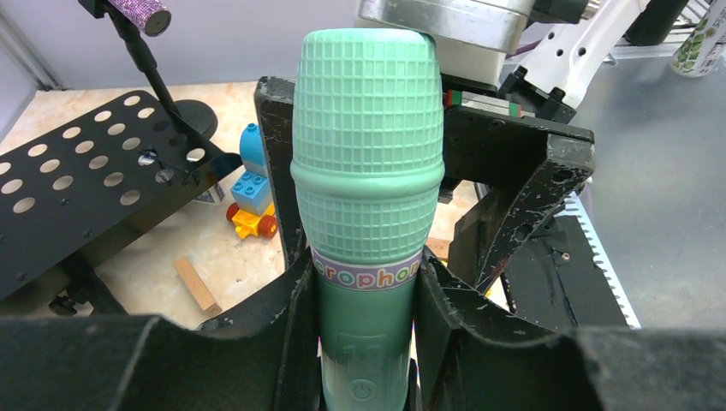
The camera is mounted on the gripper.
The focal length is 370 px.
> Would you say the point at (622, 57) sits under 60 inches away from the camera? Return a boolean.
True
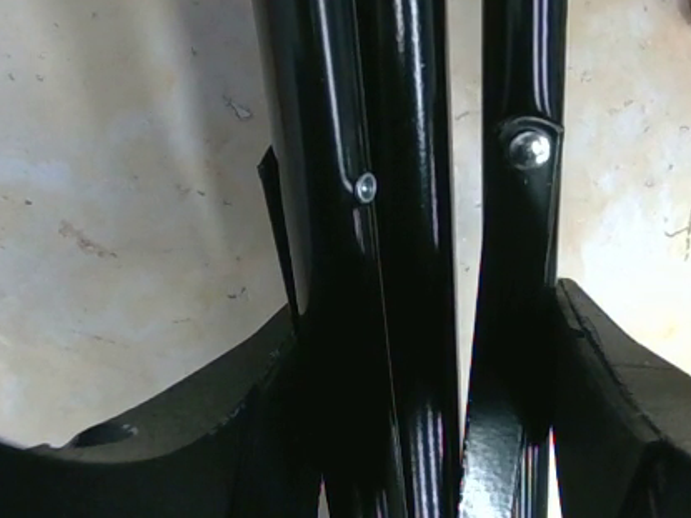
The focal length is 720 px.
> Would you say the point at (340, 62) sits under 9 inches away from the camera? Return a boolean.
True
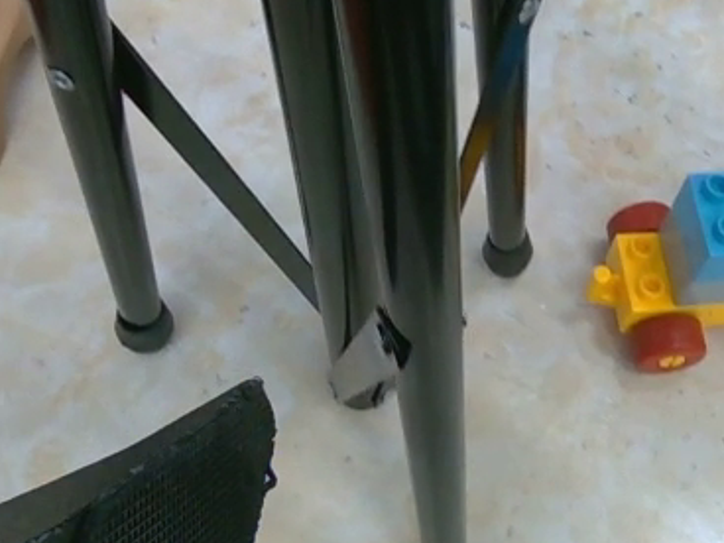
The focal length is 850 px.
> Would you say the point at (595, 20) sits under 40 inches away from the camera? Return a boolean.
True
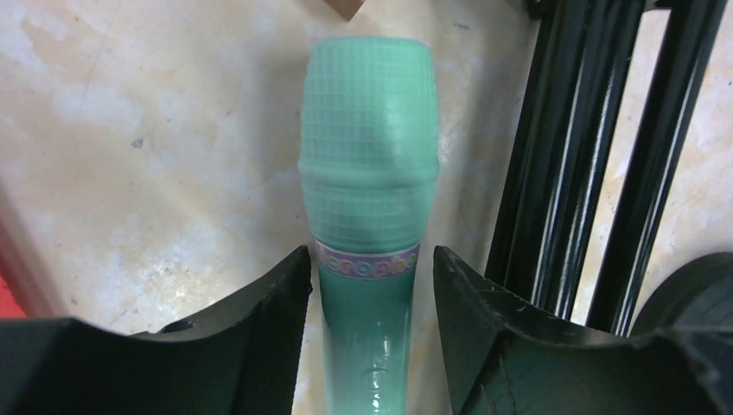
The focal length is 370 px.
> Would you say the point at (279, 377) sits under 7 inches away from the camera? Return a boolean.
True
